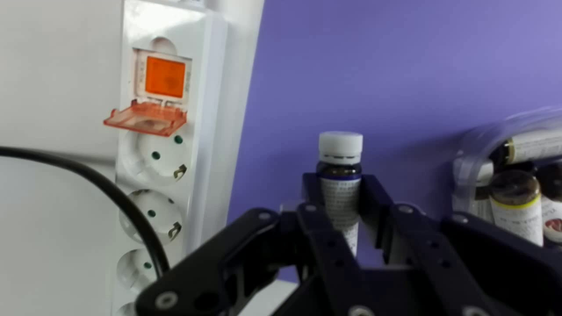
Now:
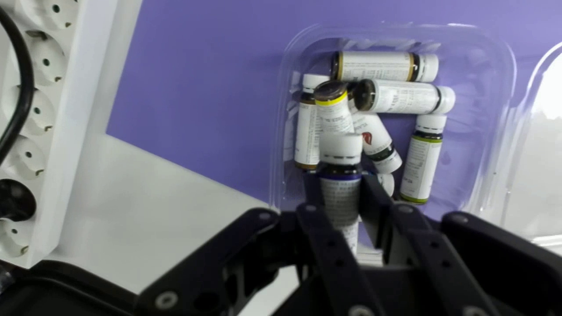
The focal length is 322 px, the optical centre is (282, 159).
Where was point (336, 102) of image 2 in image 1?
[530, 205]
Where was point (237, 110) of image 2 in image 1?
hidden
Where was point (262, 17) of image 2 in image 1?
[388, 108]
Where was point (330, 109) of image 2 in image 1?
[522, 211]
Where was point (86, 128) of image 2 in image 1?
hidden
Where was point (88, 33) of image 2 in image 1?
[198, 176]
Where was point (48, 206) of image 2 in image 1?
out of view
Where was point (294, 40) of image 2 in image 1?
[431, 124]
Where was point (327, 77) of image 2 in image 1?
[494, 166]
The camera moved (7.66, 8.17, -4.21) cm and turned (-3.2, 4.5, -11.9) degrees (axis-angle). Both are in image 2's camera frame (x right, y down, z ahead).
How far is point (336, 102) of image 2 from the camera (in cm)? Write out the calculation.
In image 1: (530, 205)
Lens distortion: small
With the camera's turn undone = (530, 205) rotated by (3.2, -4.5, 11.9) degrees = (478, 229)
Disparity in x = 478 − 336 = 142 px
Pixels from centre = 478 − 282 = 196 px
Depth = (focal length × move right − pixels from centre × move ahead) ÷ disparity = (322 × 7.66 − 196 × (-4.21)) ÷ 142 = (2466.52 − (-825.16)) ÷ 142 = 3291.68 ÷ 142 = 23.2 cm
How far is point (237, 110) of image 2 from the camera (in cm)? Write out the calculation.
In image 1: hidden, so can't triangulate
Estimated depth ≈ 28.5 cm
